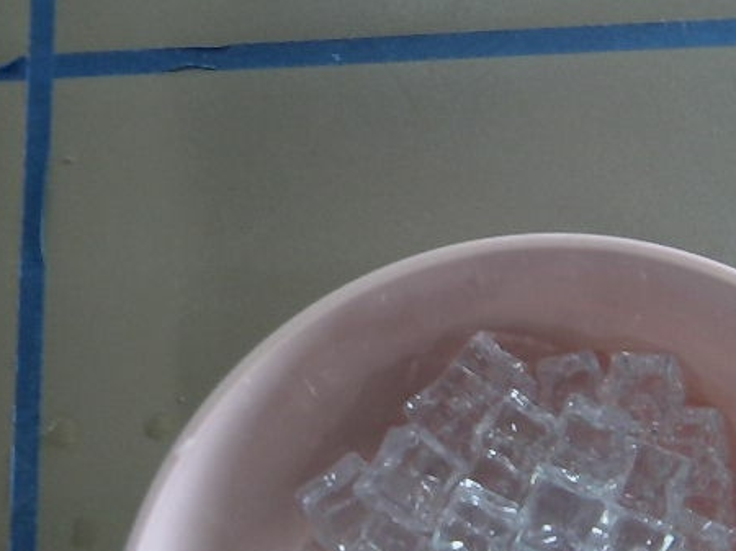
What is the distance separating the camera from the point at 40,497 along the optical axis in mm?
274

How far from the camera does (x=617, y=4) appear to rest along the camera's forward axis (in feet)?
0.926

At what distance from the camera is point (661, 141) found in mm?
273

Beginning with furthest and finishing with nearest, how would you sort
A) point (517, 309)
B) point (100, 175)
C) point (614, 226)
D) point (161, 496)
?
point (100, 175)
point (614, 226)
point (517, 309)
point (161, 496)

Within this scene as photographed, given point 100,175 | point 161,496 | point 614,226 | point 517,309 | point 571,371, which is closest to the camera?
point 161,496

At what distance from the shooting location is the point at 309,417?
0.209 m

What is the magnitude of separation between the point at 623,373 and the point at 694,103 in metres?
0.114

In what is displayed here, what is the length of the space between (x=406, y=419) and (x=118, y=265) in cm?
12.7

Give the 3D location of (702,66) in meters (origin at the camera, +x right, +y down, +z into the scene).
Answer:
(0.122, -0.077, 0.276)

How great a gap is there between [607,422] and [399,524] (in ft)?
0.221

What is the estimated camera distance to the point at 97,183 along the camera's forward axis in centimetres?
29.1

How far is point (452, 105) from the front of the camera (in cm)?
28.2

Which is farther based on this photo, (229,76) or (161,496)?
(229,76)

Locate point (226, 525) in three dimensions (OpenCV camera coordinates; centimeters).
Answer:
(-3.8, 6.8, 20.3)

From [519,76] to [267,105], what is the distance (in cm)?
9.5

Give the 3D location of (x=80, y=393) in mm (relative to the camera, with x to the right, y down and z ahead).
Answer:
(-105, 43, 279)

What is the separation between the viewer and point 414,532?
0.709 feet

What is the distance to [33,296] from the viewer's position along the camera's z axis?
287 mm

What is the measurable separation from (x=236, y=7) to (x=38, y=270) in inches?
4.90

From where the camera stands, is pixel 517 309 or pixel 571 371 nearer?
pixel 517 309

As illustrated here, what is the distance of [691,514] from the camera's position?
8.26 inches

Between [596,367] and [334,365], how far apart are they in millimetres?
82

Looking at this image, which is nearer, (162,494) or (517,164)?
(162,494)
